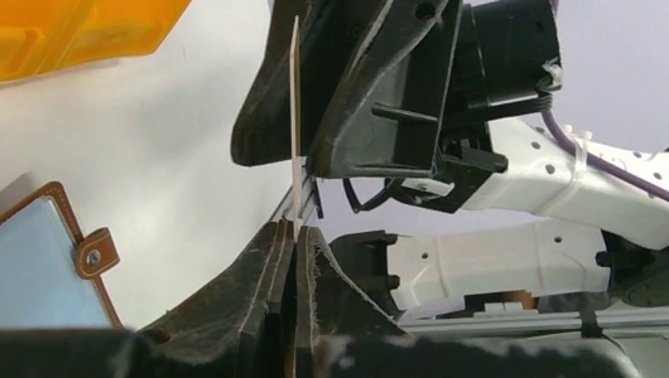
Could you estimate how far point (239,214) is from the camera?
22.1 in

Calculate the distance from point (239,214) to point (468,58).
13.0 in

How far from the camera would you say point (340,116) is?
6.8 in

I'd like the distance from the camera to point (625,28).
28.2 in

